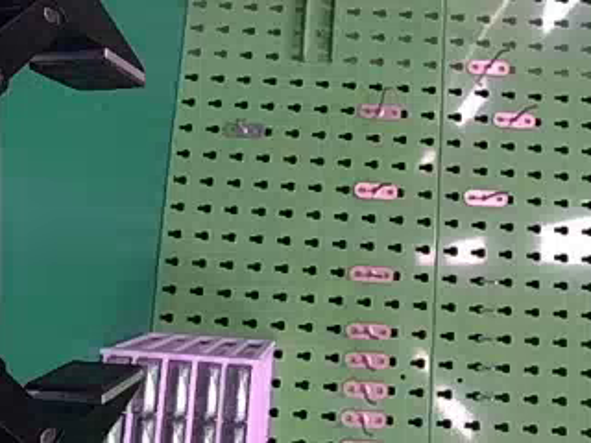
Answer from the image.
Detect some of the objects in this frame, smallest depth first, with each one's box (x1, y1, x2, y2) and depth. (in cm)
- pink pegboard hook: [342, 410, 388, 436]; 68.1 cm
- pink pegboard hook: [344, 380, 388, 404]; 68.5 cm
- pink pegboard hook: [345, 353, 390, 371]; 69.2 cm
- pink pegboard hook: [347, 323, 393, 340]; 69.9 cm
- pink pegboard hook: [349, 266, 397, 282]; 70.8 cm
- pink pegboard hook: [464, 190, 510, 207]; 71.9 cm
- pink pegboard hook: [355, 183, 399, 201]; 72.1 cm
- pink pegboard hook: [493, 105, 539, 129]; 72.9 cm
- pink pegboard hook: [358, 87, 403, 120]; 73.3 cm
- pink pegboard hook: [467, 59, 512, 78]; 74.0 cm

